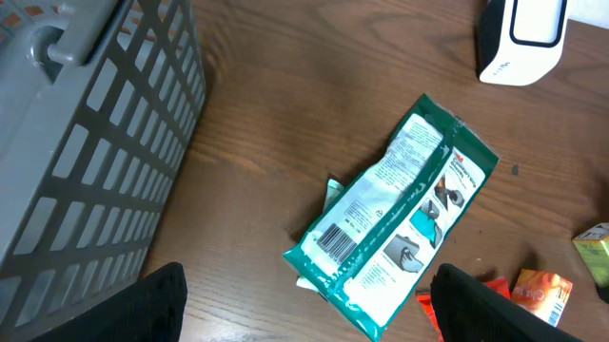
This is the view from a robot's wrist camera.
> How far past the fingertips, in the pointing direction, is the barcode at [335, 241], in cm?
20.0 centimetres more.
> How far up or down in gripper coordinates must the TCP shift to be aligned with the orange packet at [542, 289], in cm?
The gripper should go 20.4 centimetres down.
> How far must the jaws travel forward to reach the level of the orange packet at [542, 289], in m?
That'd be 0.186 metres.
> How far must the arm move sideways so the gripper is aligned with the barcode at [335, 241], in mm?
It's 31 millimetres right.
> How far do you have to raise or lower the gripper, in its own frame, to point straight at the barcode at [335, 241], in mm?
Go 146 millimetres down.
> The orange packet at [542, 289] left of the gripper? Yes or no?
no
